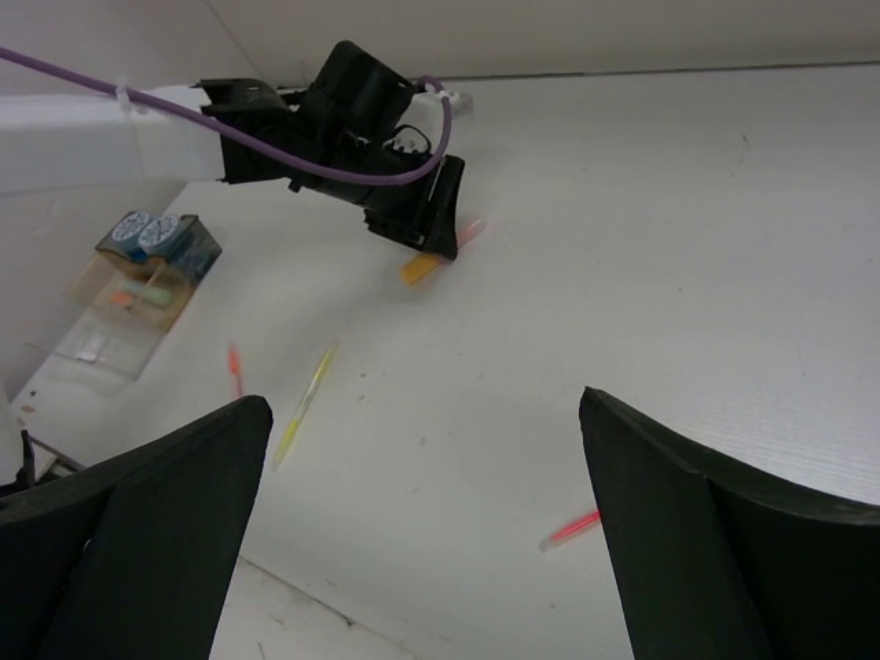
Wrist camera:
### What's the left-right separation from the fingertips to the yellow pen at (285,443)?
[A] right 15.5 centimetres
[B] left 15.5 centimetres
[B]

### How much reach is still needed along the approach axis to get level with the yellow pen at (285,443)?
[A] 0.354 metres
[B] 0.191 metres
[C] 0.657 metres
[B]

